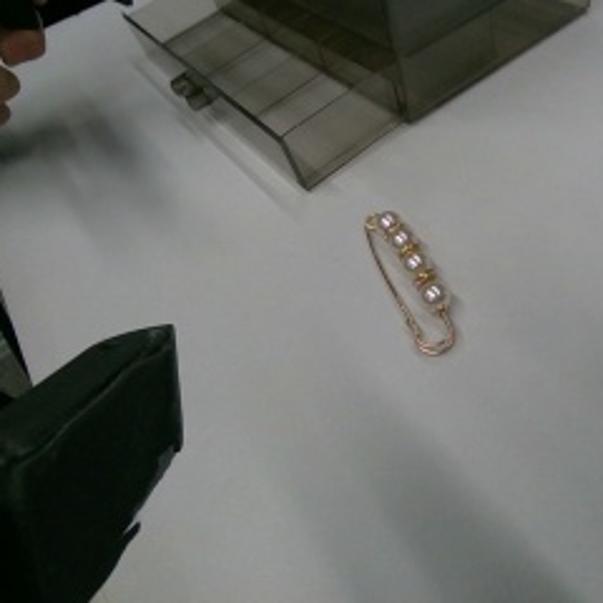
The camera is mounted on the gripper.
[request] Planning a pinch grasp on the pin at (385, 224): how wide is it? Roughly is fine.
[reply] 2 cm
